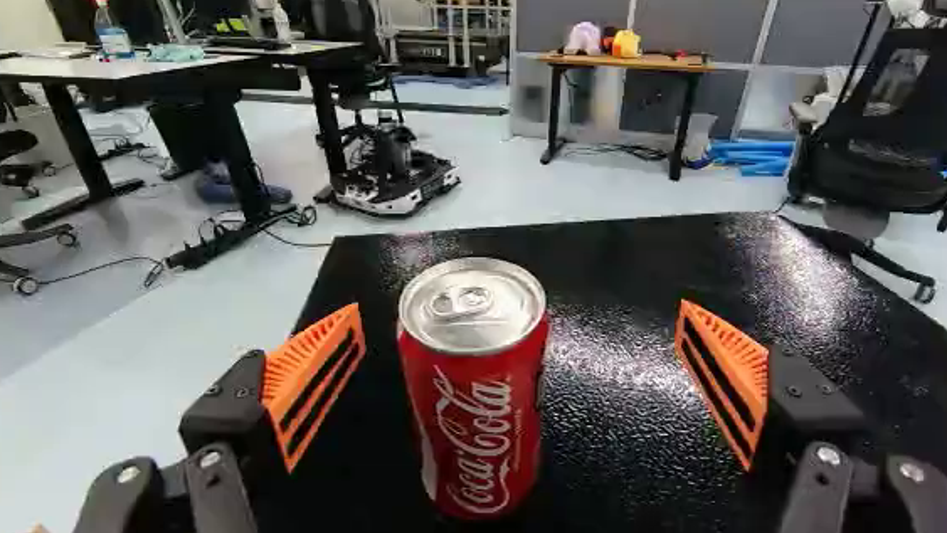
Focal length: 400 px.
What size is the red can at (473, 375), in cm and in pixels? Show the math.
Actual size ~ 11.6 cm
Endpoints: (473, 258), (473, 518)
Size in pixels = 518 - 258 = 260 px
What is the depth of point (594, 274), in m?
0.350
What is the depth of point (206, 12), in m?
1.717
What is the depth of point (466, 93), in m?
4.692
